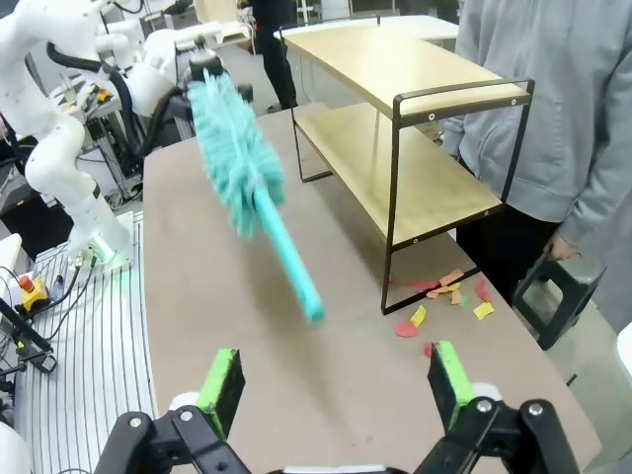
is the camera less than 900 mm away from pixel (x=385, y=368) yep
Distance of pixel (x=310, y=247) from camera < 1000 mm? yep
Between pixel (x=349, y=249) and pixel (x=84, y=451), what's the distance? 708 mm
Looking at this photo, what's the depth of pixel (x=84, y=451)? 579 mm
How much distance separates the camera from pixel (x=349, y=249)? 651 mm
